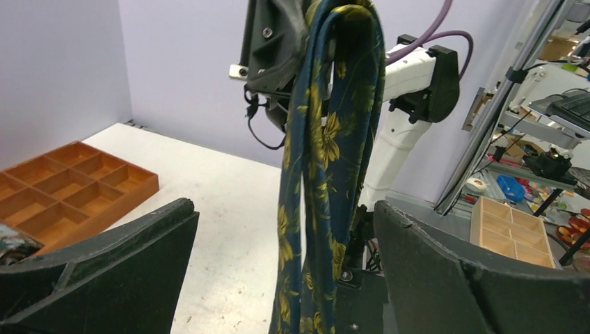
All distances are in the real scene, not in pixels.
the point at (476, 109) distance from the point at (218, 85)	70.5 cm.
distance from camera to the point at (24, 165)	66.6 cm.
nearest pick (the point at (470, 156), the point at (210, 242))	The point at (210, 242).
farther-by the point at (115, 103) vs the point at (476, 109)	18.0 cm.
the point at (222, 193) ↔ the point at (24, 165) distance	43.8 cm.
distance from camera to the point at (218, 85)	89.0 cm.
